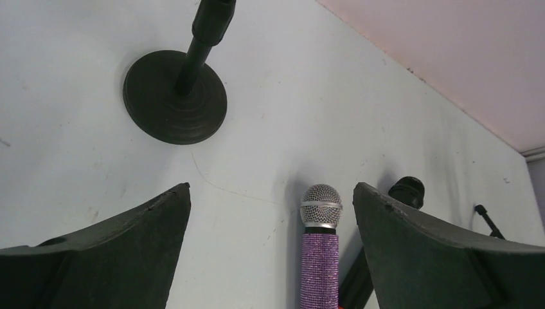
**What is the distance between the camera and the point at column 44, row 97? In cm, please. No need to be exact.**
25 cm

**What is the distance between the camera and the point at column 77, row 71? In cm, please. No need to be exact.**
27 cm

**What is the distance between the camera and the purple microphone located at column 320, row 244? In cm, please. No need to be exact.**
30 cm

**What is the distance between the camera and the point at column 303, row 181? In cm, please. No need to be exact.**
36 cm

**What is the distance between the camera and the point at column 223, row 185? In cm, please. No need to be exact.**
30 cm

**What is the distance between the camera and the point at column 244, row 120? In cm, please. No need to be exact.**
35 cm

